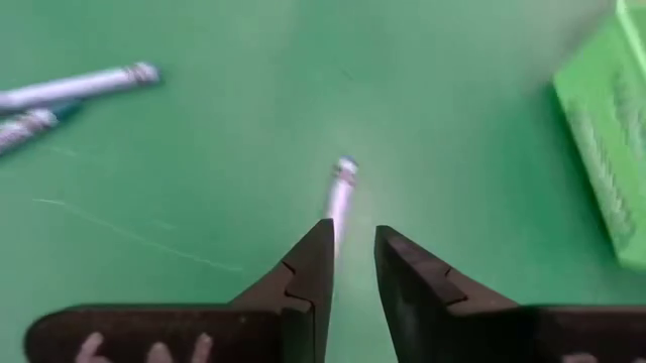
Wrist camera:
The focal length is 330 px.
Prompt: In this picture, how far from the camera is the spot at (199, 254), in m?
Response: 0.158

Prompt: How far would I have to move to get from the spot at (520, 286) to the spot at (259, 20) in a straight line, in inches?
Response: 8.3

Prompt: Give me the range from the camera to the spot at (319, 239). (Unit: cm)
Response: 9.1

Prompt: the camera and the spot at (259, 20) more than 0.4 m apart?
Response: Nope

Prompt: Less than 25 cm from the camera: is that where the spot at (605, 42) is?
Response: Yep

